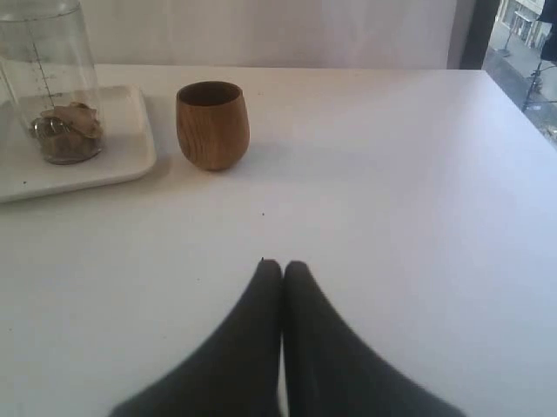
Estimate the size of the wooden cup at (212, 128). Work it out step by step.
Actual span ≈ 9.5 cm
Opposite edges: (207, 82), (217, 169)
Apparent span = √((217 - 207)² + (169 - 82)²) = 88 px
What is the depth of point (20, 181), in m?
0.446
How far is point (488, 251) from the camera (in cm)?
35.4
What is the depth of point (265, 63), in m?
0.728
